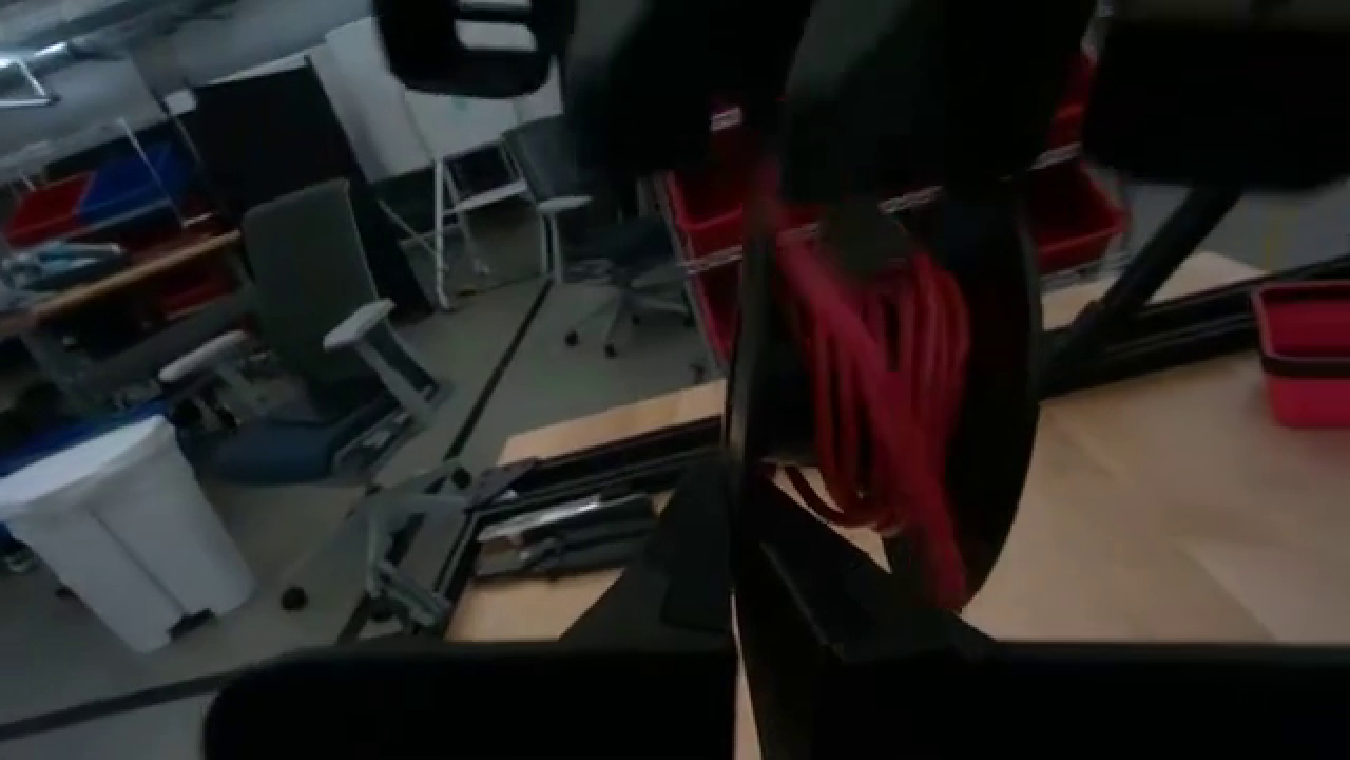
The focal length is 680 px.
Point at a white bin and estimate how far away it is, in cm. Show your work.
Position in the image: (106, 505)
Opposite edges: (72, 448), (170, 628)
Size in the image = sqrt((170 - 72)^2 + (628 - 448)^2) = 205 px
Real size: about 60.6 cm
Depth = focal length * real size / size in the image = 680 * 60.6 / 205 = 201.0 cm
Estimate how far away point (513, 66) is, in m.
0.151
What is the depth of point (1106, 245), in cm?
176.9
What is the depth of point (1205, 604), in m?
0.339
